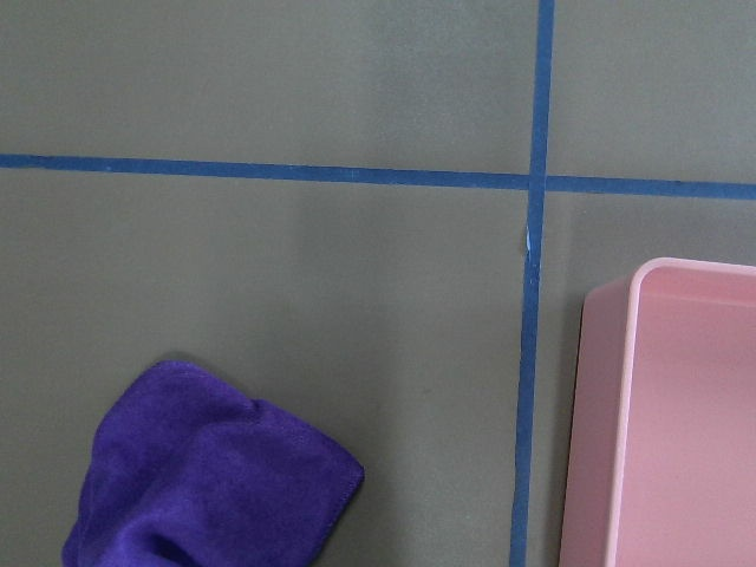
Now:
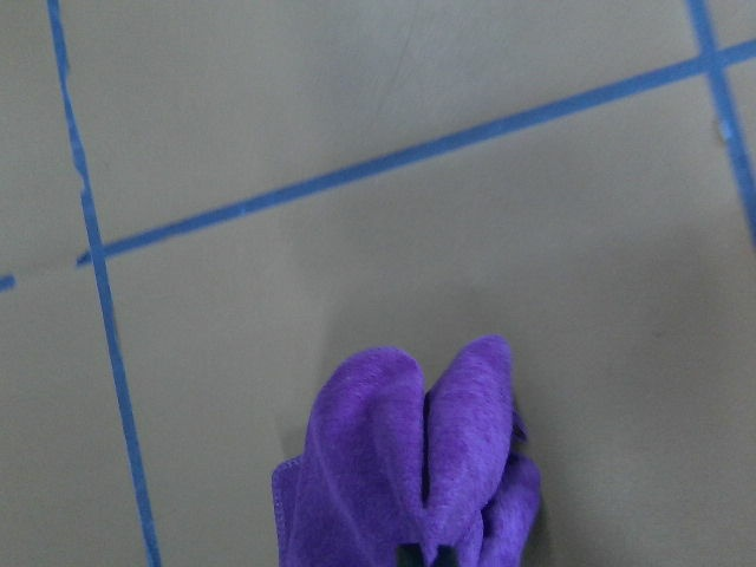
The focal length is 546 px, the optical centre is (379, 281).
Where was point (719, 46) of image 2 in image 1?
[548, 172]
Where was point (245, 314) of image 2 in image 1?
[79, 263]
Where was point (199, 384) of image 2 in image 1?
[16, 313]
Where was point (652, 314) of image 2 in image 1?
[422, 374]
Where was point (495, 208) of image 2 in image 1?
[328, 243]
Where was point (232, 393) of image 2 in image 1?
[45, 331]
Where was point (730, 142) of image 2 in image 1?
[530, 253]
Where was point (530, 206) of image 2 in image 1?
[357, 251]
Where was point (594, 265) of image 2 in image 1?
[391, 318]
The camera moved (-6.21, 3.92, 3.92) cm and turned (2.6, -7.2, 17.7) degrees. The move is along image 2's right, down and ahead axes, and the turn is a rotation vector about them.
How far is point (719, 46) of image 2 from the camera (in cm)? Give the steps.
In image 1: (548, 172)
Lens distortion: small
Corrected for the turn = (548, 172) rotated by (-2.6, 7.2, -17.7) degrees = (584, 135)
Shift in x = 584 - 719 = -135 px
Pixels from centre = 584 - 379 = 205 px
Depth = (focal length × move right - pixels from centre × move ahead) / shift = (546 × (-6.21) - 205 × 3.92) / (-135) = (-3390.66 - 803.6) / (-135) = -4194.26 / (-135) = 31.1 cm
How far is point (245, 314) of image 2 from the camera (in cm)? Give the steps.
In image 1: (79, 263)
Lens distortion: small
Corrected for the turn = (79, 263) rotated by (-2.6, 7.2, -17.7) degrees = (173, 365)
Shift in x = 173 - 245 = -72 px
Pixels from centre = 173 - 379 = -206 px
Depth = (focal length × move right - pixels from centre × move ahead) / shift = (546 × (-6.21) - (-206) × 3.92) / (-72) = (-3390.66 - (-807.52)) / (-72) = -2583.14 / (-72) = 35.9 cm
